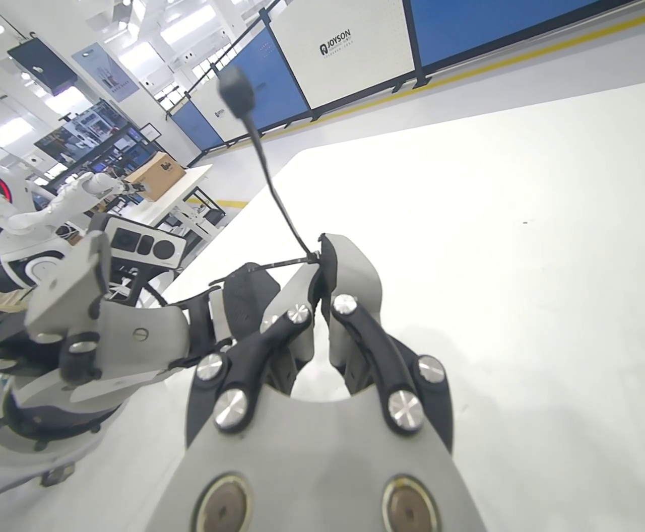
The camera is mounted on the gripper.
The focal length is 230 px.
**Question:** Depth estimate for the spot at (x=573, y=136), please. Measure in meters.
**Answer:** 0.258 m.

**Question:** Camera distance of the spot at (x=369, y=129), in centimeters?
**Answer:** 206.3 cm.

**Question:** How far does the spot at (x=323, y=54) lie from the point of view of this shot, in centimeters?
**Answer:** 231.5 cm.

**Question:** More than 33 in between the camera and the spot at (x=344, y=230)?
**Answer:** No.

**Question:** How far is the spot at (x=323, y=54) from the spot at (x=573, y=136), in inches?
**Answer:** 111.0 in.

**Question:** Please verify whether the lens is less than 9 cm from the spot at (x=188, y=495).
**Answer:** Yes.

